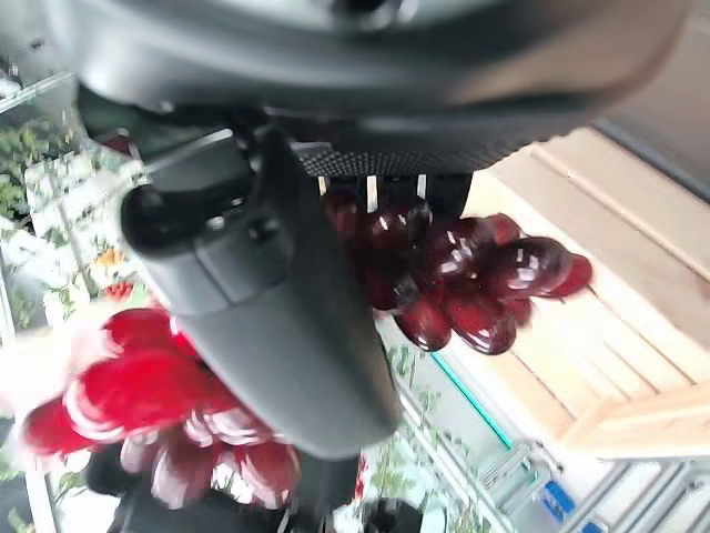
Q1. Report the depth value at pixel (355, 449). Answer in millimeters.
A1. 91 mm

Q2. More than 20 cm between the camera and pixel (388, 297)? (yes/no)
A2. no

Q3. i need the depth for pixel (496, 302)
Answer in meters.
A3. 0.10 m

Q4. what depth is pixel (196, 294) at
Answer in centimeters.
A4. 6 cm

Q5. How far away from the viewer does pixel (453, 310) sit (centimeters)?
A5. 10 cm

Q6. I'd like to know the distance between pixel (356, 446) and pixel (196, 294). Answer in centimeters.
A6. 6 cm

